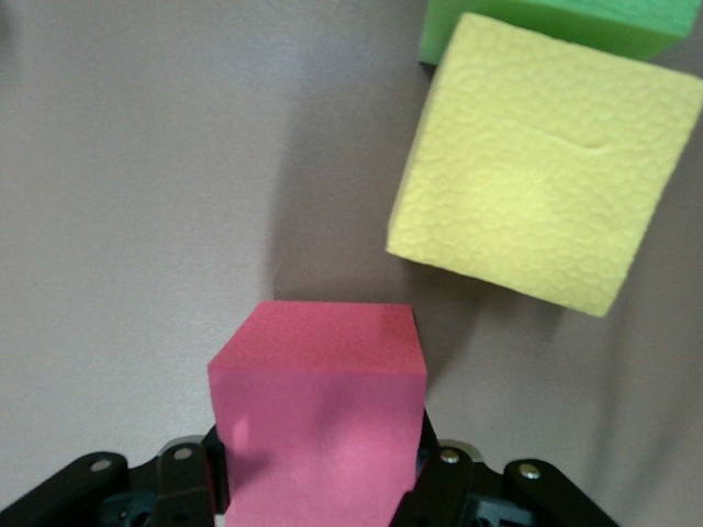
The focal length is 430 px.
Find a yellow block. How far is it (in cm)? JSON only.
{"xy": [538, 165], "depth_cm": 10.5}
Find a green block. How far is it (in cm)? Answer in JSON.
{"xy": [549, 26], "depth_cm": 10.3}
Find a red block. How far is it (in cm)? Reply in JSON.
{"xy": [320, 407], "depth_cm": 11.4}
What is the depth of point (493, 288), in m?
0.171
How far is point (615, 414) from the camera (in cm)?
18.1
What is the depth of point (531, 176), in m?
0.106
